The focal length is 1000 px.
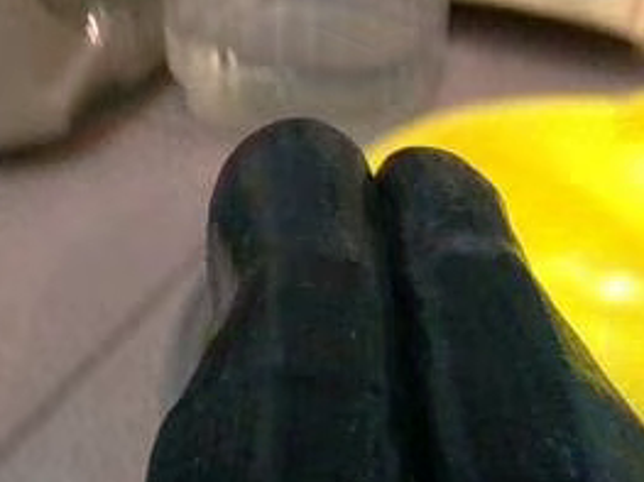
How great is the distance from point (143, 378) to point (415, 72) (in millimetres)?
135

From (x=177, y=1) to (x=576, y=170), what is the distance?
13.5 cm

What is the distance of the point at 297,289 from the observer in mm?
70

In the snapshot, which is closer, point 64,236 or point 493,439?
point 493,439

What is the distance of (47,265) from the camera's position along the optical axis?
254 millimetres

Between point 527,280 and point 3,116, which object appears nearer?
point 527,280

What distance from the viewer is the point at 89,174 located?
0.286 metres

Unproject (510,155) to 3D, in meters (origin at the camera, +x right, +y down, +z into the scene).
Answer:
(0.038, -0.018, 0.202)

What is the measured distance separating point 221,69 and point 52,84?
50 millimetres

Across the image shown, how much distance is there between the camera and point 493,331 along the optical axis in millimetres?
68

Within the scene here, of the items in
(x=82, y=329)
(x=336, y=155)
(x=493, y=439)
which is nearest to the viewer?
(x=493, y=439)

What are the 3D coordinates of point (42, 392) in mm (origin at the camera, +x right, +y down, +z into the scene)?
(-62, 33, 220)

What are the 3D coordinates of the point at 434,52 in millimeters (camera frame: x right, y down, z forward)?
(36, -60, 312)

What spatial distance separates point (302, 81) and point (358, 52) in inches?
0.75

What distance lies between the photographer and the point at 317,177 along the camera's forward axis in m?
0.089

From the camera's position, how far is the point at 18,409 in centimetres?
21.6

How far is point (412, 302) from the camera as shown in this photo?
7.3 cm

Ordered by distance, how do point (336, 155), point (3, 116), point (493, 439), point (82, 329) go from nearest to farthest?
point (493, 439)
point (336, 155)
point (82, 329)
point (3, 116)

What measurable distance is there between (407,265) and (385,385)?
0.015m

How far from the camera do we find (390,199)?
9.3cm

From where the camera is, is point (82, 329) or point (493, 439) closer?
point (493, 439)

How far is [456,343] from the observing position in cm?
6.7
